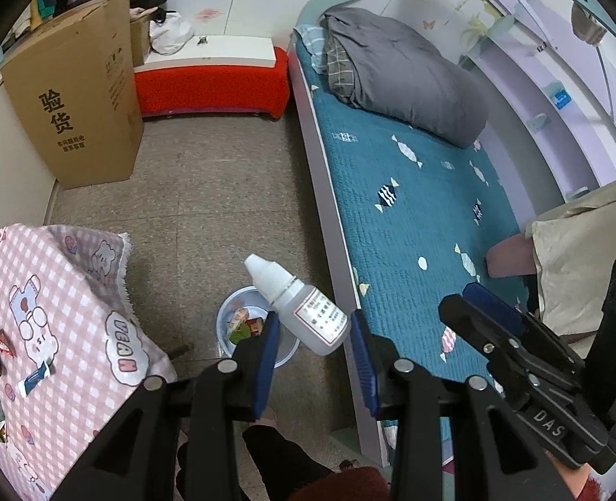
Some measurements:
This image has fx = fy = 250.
Given the surface at (320, 441) and the surface at (162, 167), return the one farther from the camera.
surface at (162, 167)
depth from camera for the surface at (503, 211)
I need it in inches. Digits only.
41.9
How far into the scene is the surface at (196, 353), counting from the camera in inches? Digits only.
32.5
Estimate how far from the lens the surface at (111, 231) is. I need it in inches. Digits only.
33.4
is the surface at (115, 145) further away than 20 inches from cam
(yes/no)
Yes.
How far is the surface at (271, 429) from me, looking through this camera in inches? Digits only.
29.0
